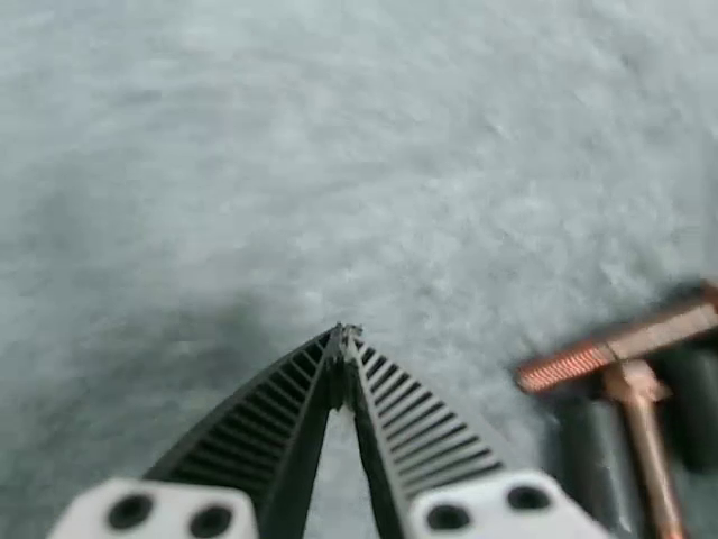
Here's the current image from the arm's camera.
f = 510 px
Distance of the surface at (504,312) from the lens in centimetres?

About 17.9 cm.

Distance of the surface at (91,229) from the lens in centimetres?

About 20.7 cm.

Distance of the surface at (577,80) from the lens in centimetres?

About 21.5 cm.

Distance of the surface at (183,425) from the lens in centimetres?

About 17.5 cm.

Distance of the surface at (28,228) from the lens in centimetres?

About 21.0 cm.

